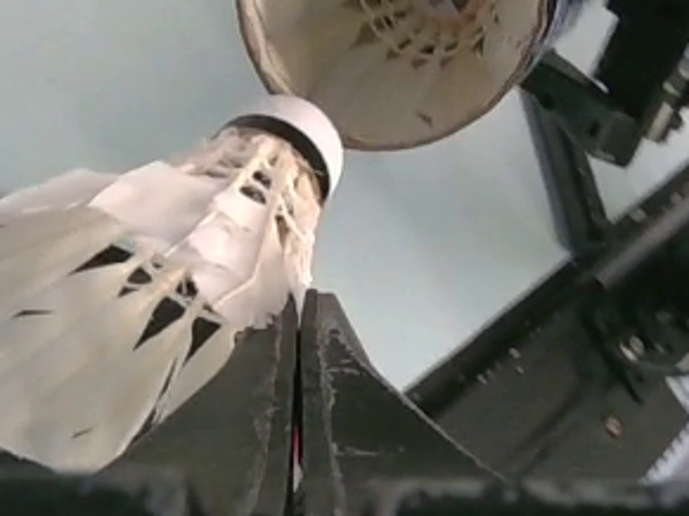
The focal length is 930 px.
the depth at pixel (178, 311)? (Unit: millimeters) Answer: 136 mm.
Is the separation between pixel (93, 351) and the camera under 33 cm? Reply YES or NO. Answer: YES.
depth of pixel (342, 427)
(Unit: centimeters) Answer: 9.0 cm.
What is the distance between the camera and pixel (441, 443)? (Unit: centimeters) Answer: 8.7 cm.
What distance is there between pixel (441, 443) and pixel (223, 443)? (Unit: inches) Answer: 0.8 in.
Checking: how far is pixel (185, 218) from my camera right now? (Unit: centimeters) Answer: 14.3 cm.
